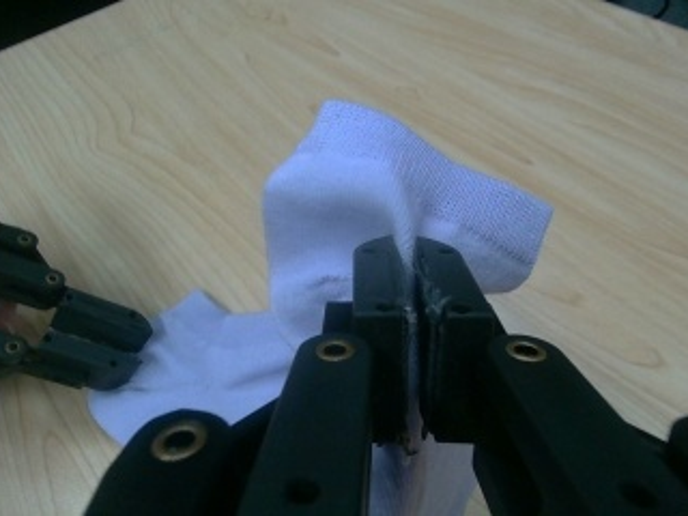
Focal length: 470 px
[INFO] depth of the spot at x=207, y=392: 211 millimetres
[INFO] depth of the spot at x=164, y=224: 278 millimetres
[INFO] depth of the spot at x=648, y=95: 301 millimetres
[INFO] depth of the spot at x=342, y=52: 366 millimetres
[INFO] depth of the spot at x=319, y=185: 99 millimetres
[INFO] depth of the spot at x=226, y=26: 409 millimetres
